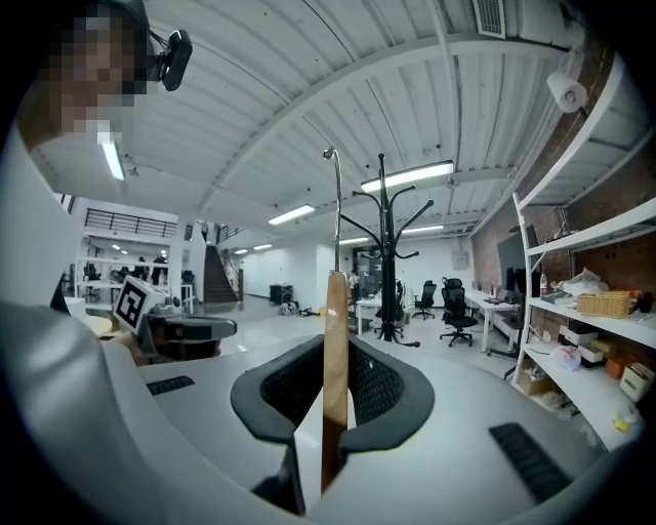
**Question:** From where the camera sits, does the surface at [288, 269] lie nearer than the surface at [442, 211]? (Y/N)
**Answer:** N.

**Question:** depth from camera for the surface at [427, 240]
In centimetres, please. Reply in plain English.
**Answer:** Looks like 509 centimeters.

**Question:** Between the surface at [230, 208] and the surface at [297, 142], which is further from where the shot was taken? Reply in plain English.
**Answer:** That's the surface at [230, 208].

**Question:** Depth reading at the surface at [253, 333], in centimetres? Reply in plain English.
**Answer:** Around 324 centimeters.

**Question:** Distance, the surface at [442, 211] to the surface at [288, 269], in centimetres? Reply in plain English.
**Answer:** Best guess: 523 centimeters.

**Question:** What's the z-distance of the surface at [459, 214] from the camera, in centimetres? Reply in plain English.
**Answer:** Roughly 343 centimeters.

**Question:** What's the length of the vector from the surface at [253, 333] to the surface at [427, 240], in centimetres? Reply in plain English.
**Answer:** The distance is about 611 centimeters.

